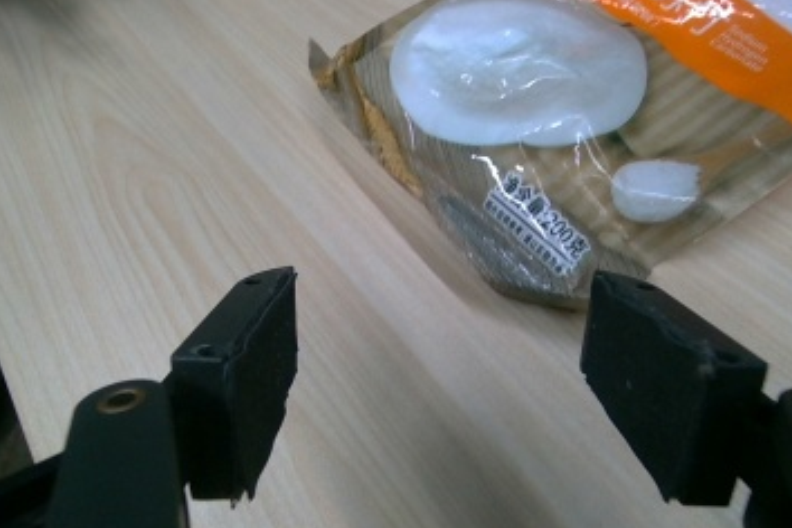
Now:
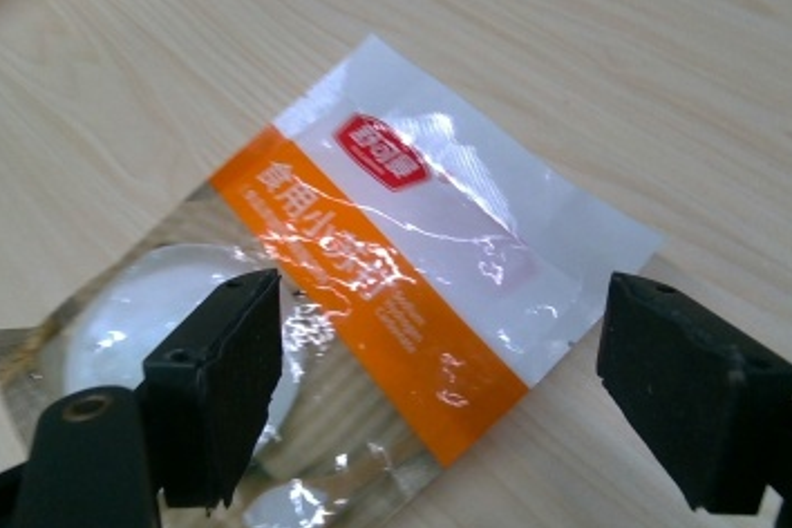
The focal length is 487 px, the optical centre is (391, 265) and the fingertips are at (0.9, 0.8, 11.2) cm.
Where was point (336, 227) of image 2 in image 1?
out of view
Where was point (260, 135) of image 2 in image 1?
out of view
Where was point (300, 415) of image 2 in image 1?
[650, 111]
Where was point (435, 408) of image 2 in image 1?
out of view
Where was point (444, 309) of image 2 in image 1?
[788, 38]
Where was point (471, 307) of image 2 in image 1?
out of view
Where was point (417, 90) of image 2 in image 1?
out of view
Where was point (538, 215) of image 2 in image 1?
out of view
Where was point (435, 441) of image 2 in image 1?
out of view
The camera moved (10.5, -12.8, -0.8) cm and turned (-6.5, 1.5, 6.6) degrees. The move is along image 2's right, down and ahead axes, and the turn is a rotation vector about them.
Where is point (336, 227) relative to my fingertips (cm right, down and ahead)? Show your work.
Same point in image 1: out of view, so can't triangulate
Depth by eye ≈ 18.4 cm
Right of the camera = (x - centre x) * depth / focal length = (336 - 391) * 18.4 / 487 = -2.1 cm
Down from the camera = (y - centre y) * depth / focal length = (227 - 265) * 18.4 / 487 = -1.4 cm
From the fingertips = (right, down, depth) - fingertips = (-2.1, -1.4, 18.4) - (0.9, 0.8, 11.2) = (-3.0, -2.2, 7.2) cm
Between the fingers? no
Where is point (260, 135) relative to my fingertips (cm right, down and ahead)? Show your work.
Same point in image 1: out of view, so can't triangulate
Depth by eye ≈ 20.3 cm
Right of the camera = (x - centre x) * depth / focal length = (260 - 391) * 20.3 / 487 = -5.5 cm
Down from the camera = (y - centre y) * depth / focal length = (135 - 265) * 20.3 / 487 = -5.4 cm
From the fingertips = (right, down, depth) - fingertips = (-5.5, -5.4, 20.3) - (0.9, 0.8, 11.2) = (-6.4, -6.2, 9.1) cm
Between the fingers? no
